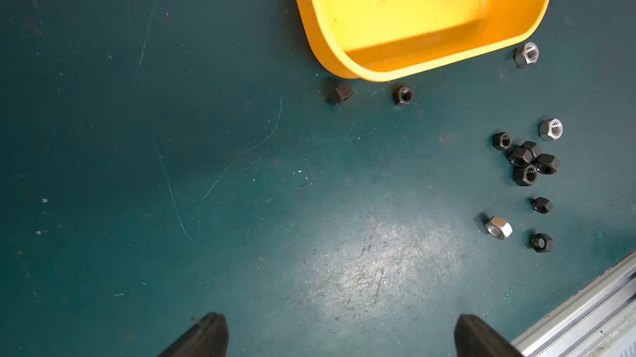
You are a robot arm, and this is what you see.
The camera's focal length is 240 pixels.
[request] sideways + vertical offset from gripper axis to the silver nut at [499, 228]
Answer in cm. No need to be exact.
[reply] right 18, down 7
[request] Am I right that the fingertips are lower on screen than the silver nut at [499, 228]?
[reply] yes
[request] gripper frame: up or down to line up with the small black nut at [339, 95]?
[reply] up
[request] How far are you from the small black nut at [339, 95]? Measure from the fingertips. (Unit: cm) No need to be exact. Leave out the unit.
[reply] 18
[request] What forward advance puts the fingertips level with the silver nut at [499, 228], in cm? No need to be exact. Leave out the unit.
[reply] 16
